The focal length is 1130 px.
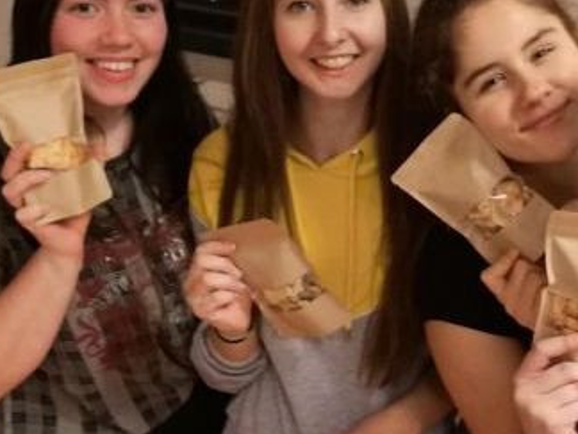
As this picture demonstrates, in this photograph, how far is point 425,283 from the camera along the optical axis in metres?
1.37

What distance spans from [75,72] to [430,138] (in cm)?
41

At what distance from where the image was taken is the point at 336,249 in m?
1.45

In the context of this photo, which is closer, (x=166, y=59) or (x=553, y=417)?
(x=553, y=417)

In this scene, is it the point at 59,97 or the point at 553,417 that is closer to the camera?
the point at 553,417

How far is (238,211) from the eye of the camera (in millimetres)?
1425

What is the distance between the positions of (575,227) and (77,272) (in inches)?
23.4

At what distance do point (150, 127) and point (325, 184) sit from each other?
0.80 feet

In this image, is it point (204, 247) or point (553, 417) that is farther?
point (204, 247)

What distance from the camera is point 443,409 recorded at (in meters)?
1.50

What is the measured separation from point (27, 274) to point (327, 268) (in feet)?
1.19

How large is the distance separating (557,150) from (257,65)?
1.27 ft

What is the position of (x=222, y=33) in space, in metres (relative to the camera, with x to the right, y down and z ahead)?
(-0.13, -0.37, 2.35)

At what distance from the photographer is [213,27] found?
2368 mm

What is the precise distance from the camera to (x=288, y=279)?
1352 millimetres

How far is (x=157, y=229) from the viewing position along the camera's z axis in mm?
1487

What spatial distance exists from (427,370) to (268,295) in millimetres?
271

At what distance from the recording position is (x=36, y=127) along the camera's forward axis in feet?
4.35

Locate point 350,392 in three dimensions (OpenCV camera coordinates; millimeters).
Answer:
(81, 229, 1469)

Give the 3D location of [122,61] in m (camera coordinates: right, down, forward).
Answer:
(-0.20, -0.19, 1.41)

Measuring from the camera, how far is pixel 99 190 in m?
1.35
